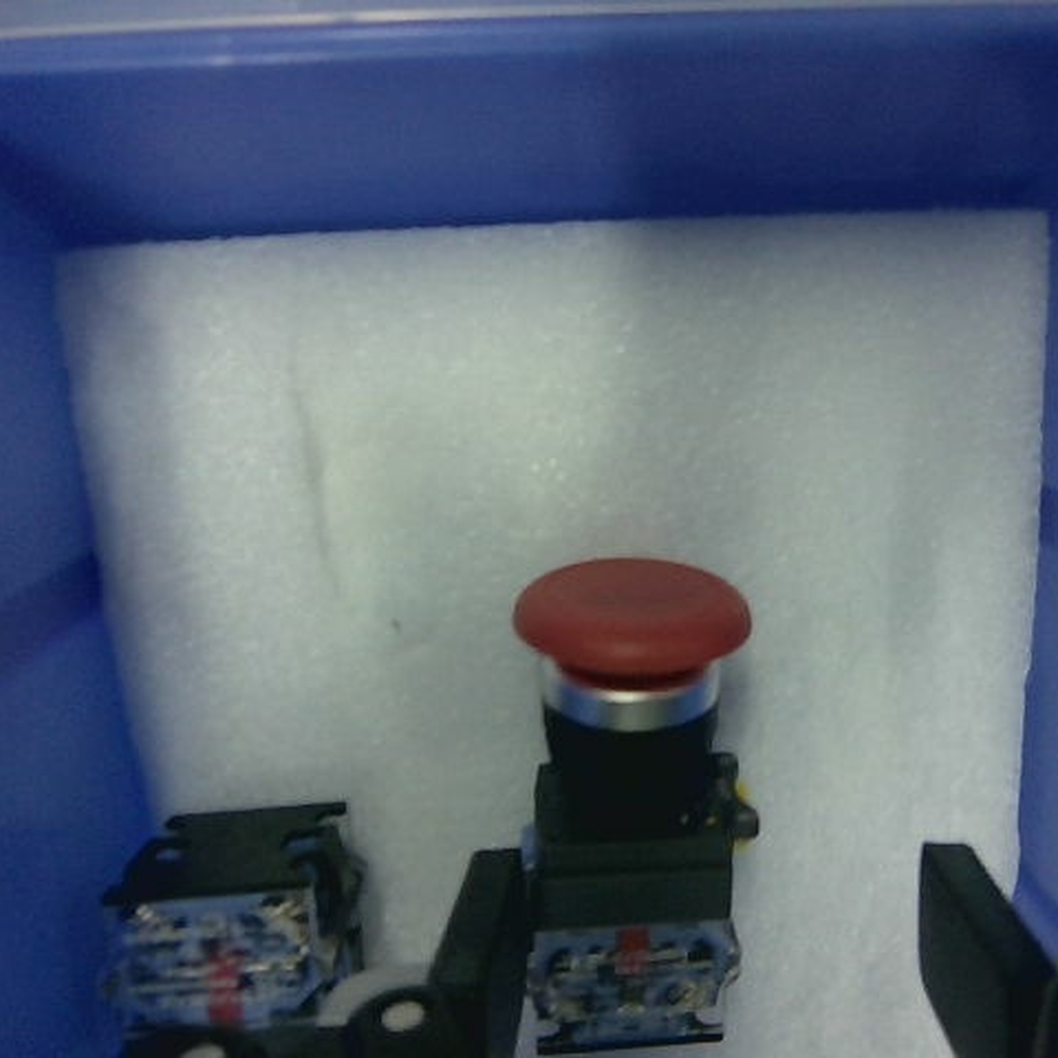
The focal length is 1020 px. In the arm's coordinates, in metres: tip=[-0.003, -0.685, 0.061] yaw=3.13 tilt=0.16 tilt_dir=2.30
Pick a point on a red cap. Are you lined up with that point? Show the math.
Red cap: pixel (620, 618)
Spot straight below the gripper: (710, 876)
Gap right in the image ≈ -0.012 m
Gap up in the image ≈ 0.041 m
Image right, in the arm's axes = (cos(yaw), sin(yaw)) = (cos(3.13), sin(3.13)) = (-1.000, 0.012)
Image up, in the arm's axes = (-sin(yaw), cos(yaw)) = (-0.012, -1.000)
Move = gap right × image right + gap up × image up = -0.012 × (-1.000, 0.012) + 0.041 × (-0.012, -1.000) = (0.012, -0.041) m
Target = tip + move = (-0.003, -0.685) + (0.012, -0.041) = (0.009, -0.726) m
Length of the move = √(0.012² + (-0.041)²) = 0.043 m
Lined up (within 0.02 m)? 0.043 ≥ 0.02, so no
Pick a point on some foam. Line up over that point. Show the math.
Foam: pixel (351, 435)
Spot straight below the gripper: (710, 876)
Gap right in the image ≈ -0.059 m
Gap up in the image ≈ 0.069 m
Image right, in the arm's axes = (cos(yaw), sin(yaw)) = (cos(3.13), sin(3.13)) = (-1.000, 0.012)
Image up, in the arm's axes = (-sin(yaw), cos(yaw)) = (-0.012, -1.000)
Move = gap right × image right + gap up × image up = -0.059 × (-1.000, 0.012) + 0.069 × (-0.012, -1.000) = (0.058, -0.070) m
Target = tip + move = (-0.003, -0.685) + (0.058, -0.070) = (0.055, -0.755) m
Length of the move = √(0.058² + (-0.070)²) = 0.091 m
Lined up before the move (within 0.02 m)? 0.091 ≥ 0.02, so no
